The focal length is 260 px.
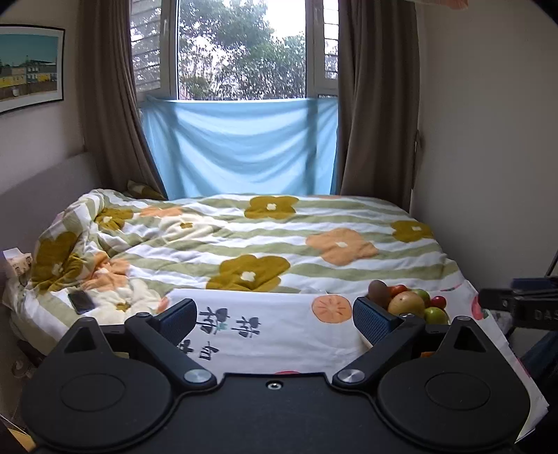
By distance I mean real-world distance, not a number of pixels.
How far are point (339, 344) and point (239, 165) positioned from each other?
1483mm

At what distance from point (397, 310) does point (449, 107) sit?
47.86 inches

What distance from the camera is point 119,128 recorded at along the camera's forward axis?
54.97 inches

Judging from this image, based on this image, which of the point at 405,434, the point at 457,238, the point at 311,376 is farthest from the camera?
the point at 457,238

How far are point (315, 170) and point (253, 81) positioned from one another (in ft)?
2.410

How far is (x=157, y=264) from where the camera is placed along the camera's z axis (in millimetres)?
972

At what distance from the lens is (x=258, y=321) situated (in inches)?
18.87

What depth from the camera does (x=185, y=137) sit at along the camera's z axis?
1580 mm

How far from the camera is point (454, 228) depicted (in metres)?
1.095

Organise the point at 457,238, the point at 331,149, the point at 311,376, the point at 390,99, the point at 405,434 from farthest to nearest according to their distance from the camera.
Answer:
the point at 331,149
the point at 390,99
the point at 457,238
the point at 311,376
the point at 405,434

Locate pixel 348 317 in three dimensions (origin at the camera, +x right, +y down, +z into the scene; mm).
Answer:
(145, 146, 481)

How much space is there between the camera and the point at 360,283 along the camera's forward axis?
85.2 centimetres

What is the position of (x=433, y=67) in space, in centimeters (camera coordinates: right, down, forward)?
(89.7, -98.7, 101.2)

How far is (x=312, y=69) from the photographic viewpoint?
4.544 feet

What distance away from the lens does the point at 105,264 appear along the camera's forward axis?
942 mm

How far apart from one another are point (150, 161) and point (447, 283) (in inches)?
71.80

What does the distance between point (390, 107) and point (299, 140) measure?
2.087 ft

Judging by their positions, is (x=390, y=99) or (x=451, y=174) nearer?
(x=451, y=174)

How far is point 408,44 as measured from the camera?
107.5 cm

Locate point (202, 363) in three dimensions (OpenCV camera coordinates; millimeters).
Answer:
(-121, 202, 390)

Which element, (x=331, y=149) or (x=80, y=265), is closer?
(x=80, y=265)

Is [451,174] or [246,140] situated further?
[246,140]

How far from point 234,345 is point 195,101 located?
5.175 feet
